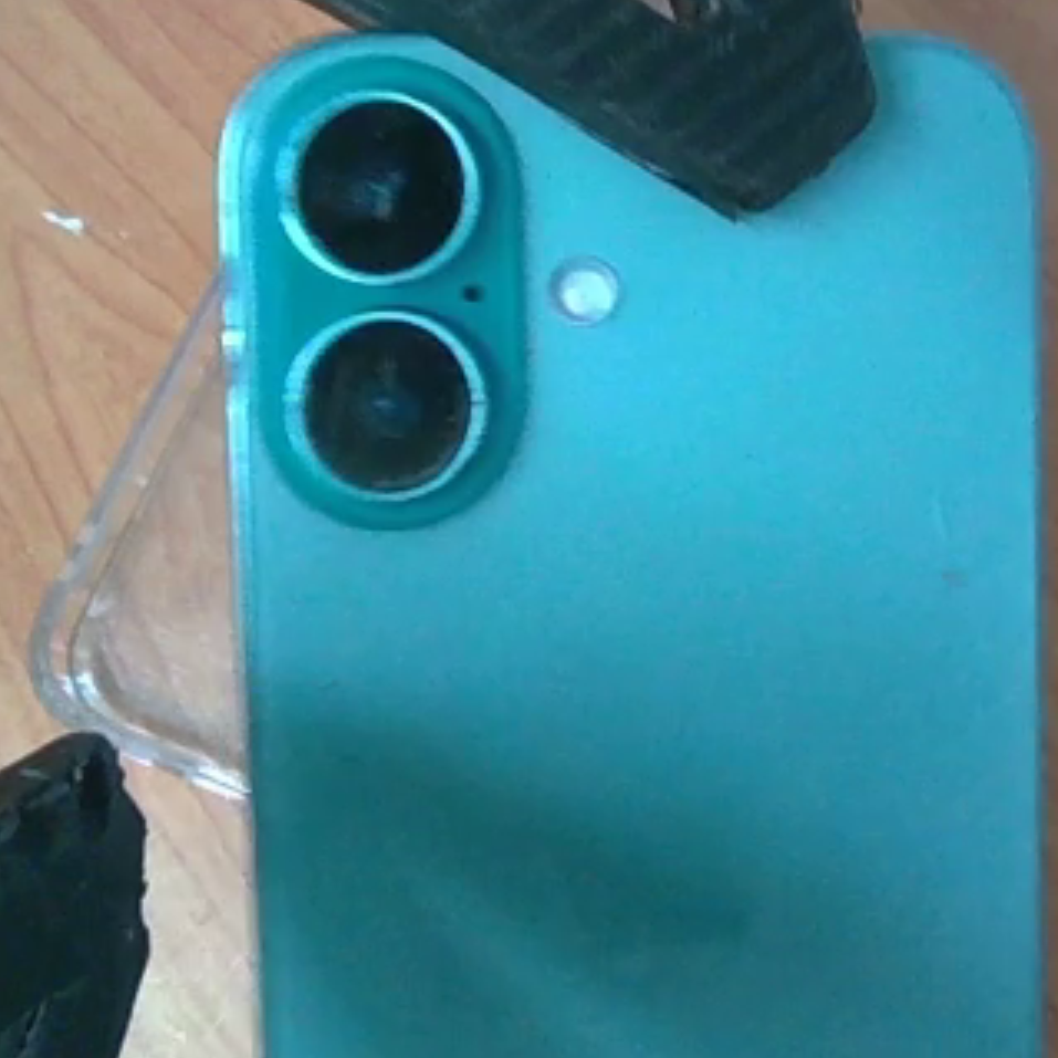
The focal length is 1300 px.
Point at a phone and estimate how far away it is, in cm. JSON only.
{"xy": [638, 499], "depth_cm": 10.8}
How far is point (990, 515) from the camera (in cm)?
11.2
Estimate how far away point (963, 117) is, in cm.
11.4
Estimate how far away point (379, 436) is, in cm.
10.3
